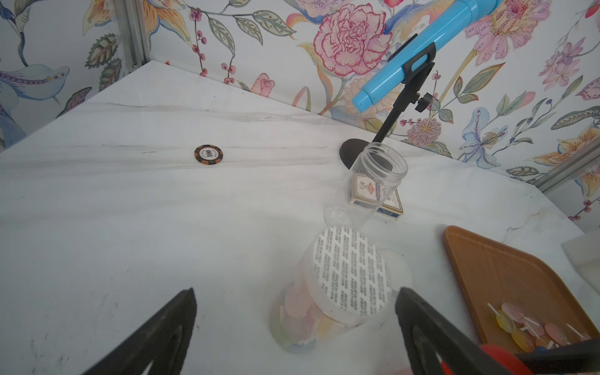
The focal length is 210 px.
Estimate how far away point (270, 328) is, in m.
0.20
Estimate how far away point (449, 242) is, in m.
0.33
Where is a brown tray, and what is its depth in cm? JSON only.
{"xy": [506, 276], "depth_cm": 33.4}
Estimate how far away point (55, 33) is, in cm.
32.6
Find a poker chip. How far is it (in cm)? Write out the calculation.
Position in the image: (207, 154)
Edges: (194, 154), (222, 154)
Span in the image = 222 - 194 = 28 px
Physical span ≈ 4.1 cm
Depth = focal length * physical span / span in the image = 210 * 4.1 / 28 = 30.7 cm
